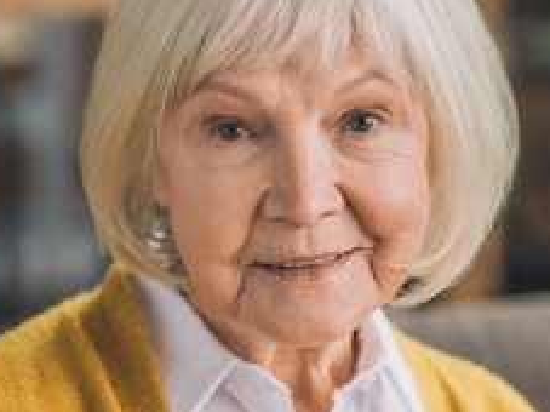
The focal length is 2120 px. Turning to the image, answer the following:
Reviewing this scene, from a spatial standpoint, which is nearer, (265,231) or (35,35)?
(265,231)

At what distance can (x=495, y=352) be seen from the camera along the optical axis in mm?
1487

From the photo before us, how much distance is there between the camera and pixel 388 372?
1.07 m

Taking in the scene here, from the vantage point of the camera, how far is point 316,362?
1.07 meters

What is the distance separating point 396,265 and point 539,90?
11.7 ft

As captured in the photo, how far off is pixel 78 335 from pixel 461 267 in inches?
7.7

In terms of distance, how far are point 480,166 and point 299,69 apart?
117mm

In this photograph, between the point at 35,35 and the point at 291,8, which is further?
the point at 35,35

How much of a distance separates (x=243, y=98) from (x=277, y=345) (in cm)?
15

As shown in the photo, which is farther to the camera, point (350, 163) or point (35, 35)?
point (35, 35)

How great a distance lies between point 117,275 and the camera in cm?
107

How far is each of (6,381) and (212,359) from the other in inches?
4.0

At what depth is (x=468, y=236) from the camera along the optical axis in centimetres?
105

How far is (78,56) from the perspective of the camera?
4539 millimetres

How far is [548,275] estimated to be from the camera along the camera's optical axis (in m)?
4.57

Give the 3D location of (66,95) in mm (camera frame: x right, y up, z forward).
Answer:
(-448, 237, 4583)

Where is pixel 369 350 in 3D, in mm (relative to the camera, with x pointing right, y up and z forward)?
(48, -73, 1073)

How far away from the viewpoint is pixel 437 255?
3.45ft

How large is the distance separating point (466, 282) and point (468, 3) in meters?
2.01

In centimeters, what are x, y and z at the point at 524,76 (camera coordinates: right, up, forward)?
(53, 27, 447)

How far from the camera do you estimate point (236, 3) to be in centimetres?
95
